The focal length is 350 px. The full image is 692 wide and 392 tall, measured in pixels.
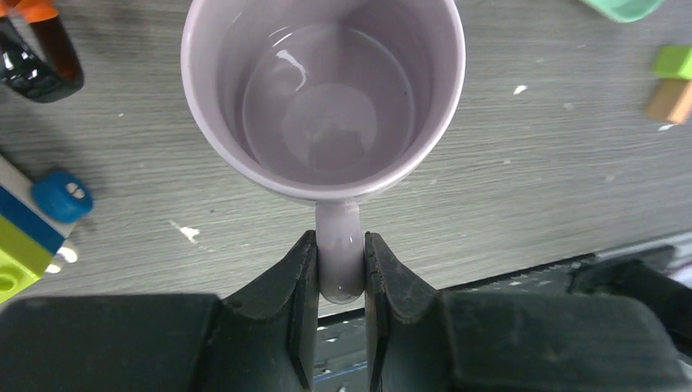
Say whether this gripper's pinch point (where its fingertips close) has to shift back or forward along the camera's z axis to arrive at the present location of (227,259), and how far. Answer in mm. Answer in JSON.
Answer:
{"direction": "forward", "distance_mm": 104}

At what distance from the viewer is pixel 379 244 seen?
12.7 centimetres

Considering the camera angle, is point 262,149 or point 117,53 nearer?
point 262,149

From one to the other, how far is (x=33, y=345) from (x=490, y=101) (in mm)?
307

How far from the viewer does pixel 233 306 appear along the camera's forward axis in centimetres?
7.1

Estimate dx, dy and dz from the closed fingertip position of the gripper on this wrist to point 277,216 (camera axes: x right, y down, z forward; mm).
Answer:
(-47, -4, 106)

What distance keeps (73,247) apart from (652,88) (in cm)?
50.8

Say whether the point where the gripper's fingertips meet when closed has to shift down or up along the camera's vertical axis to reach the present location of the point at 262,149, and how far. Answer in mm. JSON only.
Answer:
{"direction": "up", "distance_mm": 38}

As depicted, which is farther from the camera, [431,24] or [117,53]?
[117,53]

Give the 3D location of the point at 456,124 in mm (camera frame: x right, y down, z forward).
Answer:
(89, -59, 282)

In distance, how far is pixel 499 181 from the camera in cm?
32.4

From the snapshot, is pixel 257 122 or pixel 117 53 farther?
pixel 117 53

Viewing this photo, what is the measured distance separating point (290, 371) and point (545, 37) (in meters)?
0.315

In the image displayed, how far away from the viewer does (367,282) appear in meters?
0.118

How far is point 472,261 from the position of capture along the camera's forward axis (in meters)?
0.352

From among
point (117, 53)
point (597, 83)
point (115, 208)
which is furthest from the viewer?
point (597, 83)

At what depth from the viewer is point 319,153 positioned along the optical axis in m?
0.155

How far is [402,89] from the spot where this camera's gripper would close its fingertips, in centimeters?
7.0

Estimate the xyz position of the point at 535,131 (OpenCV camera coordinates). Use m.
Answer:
(0.172, -0.060, 0.317)

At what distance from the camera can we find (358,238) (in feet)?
0.418

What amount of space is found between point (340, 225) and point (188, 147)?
138mm

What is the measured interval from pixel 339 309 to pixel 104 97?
0.767 ft

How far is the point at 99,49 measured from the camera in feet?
0.595

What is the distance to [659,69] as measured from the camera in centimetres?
33.5

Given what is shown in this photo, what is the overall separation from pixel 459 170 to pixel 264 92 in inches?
7.85

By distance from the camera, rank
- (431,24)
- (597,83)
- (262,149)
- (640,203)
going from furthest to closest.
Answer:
(640,203)
(597,83)
(262,149)
(431,24)

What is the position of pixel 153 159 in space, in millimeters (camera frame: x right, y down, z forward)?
(-115, -23, 211)
